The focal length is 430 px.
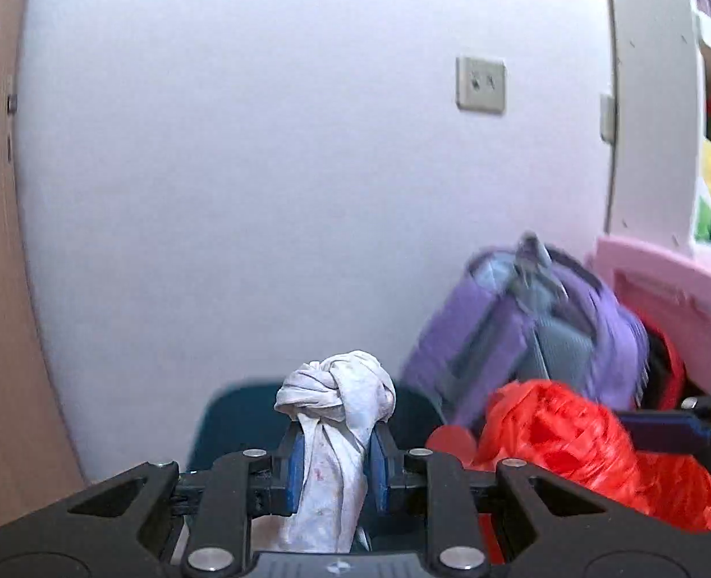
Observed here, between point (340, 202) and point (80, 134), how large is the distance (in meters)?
0.404

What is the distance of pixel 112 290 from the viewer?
583mm

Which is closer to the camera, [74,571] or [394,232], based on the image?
[74,571]

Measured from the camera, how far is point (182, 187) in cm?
56.3

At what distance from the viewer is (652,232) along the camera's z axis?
1.902 ft

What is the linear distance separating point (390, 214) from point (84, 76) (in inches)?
20.12

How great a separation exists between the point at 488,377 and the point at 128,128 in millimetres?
585

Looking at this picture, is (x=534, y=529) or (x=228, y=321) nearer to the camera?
(x=534, y=529)

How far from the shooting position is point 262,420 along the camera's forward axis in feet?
1.432

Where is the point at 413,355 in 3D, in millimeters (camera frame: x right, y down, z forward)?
(82, 92, 598)

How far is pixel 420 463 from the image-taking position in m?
0.099

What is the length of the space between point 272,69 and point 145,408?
1.892ft

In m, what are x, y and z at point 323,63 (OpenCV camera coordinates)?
(-0.043, -0.321, 0.549)

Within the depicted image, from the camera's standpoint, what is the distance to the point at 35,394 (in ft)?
1.647

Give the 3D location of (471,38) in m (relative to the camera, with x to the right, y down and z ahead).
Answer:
(0.181, -0.393, 0.569)

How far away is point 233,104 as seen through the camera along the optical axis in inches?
21.38

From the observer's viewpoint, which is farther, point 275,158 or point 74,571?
point 275,158

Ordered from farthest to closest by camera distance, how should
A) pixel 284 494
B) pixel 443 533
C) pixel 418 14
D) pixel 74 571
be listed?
pixel 418 14, pixel 284 494, pixel 443 533, pixel 74 571

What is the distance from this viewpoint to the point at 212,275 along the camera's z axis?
0.610m

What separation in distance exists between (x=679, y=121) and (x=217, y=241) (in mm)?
736

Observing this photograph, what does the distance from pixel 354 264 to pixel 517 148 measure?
1.074ft

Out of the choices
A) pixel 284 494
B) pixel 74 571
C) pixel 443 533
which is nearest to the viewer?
pixel 74 571

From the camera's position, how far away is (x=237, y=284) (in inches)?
24.47
